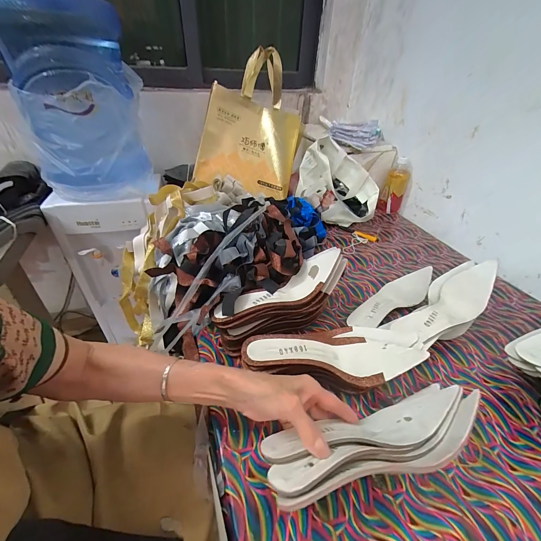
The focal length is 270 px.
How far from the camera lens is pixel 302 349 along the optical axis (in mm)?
410

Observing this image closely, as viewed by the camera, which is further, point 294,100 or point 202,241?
point 294,100

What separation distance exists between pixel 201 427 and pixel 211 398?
5.96 inches

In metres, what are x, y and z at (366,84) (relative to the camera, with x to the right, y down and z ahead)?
(0.381, -0.741, 1.078)

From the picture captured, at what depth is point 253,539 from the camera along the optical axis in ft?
0.95

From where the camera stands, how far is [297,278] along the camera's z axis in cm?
50.6

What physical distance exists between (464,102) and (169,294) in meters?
0.94

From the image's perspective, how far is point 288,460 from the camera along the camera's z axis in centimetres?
28.8

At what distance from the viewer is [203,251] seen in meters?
0.55

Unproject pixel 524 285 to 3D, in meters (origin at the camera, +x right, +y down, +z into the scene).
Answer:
(0.629, 0.038, 0.668)

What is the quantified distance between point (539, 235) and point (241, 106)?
923 mm

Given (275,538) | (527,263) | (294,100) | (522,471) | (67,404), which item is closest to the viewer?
(275,538)

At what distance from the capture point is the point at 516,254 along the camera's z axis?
0.69 metres

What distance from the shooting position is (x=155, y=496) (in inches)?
15.83

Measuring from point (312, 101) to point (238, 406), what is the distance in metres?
1.21

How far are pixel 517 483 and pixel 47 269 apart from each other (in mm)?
1519

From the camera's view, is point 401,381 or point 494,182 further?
point 494,182

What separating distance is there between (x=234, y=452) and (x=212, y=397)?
88 millimetres

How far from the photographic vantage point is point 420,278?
609mm

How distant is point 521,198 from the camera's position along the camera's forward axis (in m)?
0.66

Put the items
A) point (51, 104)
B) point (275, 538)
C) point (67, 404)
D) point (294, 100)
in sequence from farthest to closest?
point (294, 100), point (51, 104), point (67, 404), point (275, 538)

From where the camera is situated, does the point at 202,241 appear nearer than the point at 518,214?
Yes

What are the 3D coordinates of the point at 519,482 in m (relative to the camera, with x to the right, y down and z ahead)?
(0.317, 0.269, 0.343)
